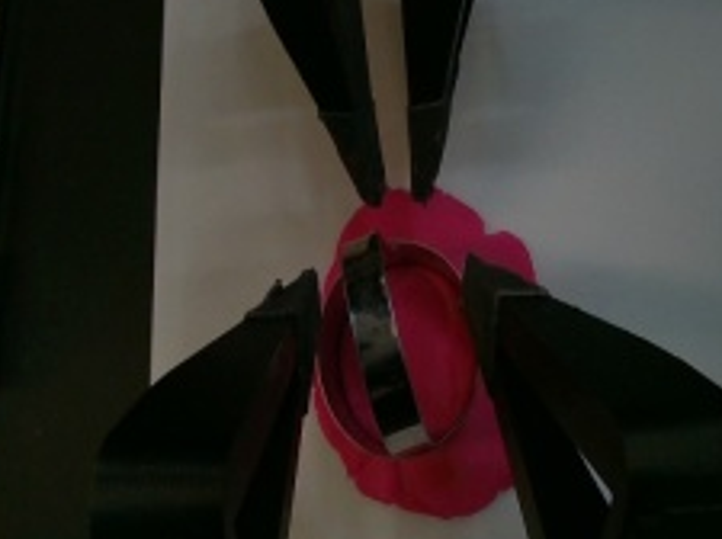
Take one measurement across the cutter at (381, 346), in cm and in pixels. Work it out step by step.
Physical span ≈ 1.2 cm
Opposite edges: (356, 352), (399, 342)
Span in pixels = √((399 − 356)² + (352 − 342)²) = 44 px
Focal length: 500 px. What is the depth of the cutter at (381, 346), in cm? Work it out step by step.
Depth = focal length × physical span ÷ span in pixels = 500 × 1.2 ÷ 44 = 13.6 cm
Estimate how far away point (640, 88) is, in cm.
20.4
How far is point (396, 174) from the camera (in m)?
0.219
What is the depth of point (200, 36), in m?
0.252
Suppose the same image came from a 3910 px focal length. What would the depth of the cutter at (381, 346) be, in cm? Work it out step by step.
Depth = focal length × physical span ÷ span in pixels = 3910 × 1.2 ÷ 44 = 106.6 cm
